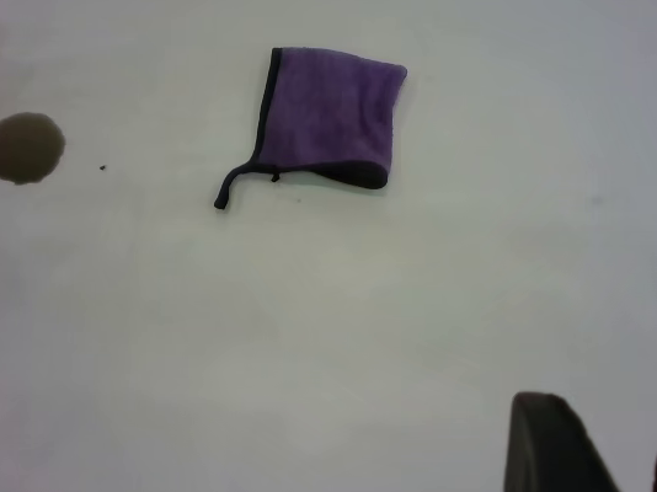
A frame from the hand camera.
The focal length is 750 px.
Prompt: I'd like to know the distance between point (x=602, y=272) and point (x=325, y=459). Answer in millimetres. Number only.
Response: 237

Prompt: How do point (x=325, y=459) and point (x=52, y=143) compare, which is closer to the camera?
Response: point (x=325, y=459)

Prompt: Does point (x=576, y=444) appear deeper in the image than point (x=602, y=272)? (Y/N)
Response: N

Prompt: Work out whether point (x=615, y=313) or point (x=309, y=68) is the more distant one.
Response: point (x=309, y=68)

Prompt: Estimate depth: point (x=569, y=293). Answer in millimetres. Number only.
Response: 528

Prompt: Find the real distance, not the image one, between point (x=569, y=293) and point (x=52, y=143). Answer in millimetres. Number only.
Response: 397

